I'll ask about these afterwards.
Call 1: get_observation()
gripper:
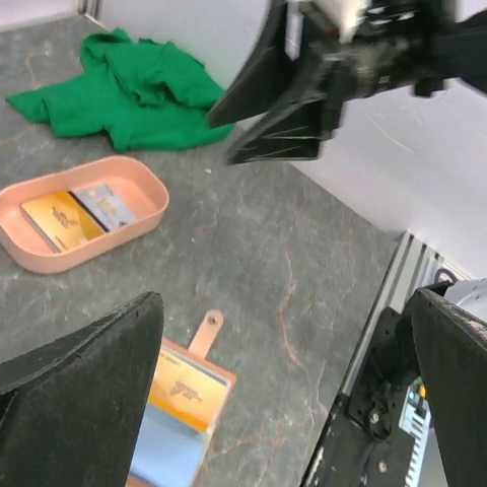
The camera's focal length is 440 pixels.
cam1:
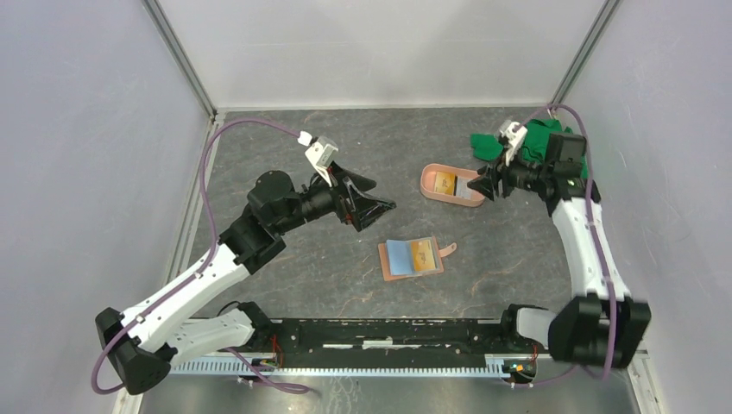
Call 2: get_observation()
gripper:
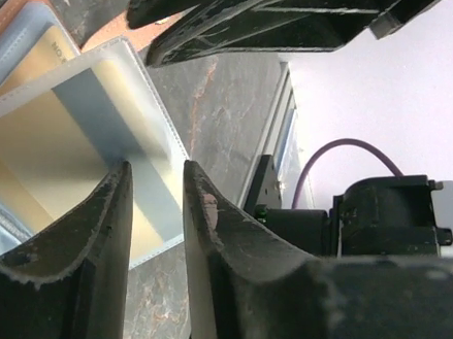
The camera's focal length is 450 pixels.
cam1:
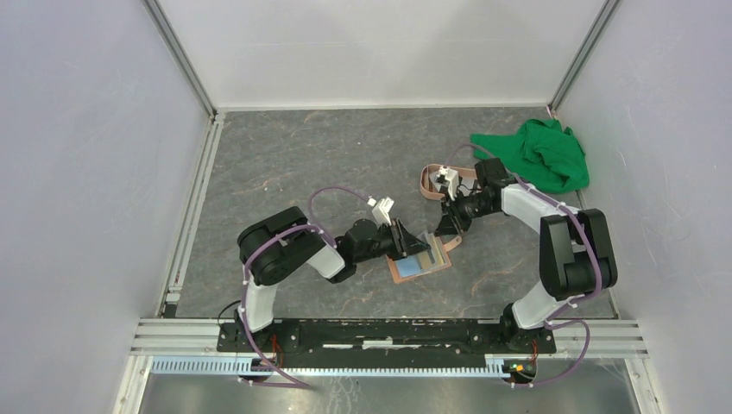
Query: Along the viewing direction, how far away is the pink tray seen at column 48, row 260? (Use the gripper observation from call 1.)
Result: roughly 44.2 cm
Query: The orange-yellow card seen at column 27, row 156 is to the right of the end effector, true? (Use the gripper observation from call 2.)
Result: no
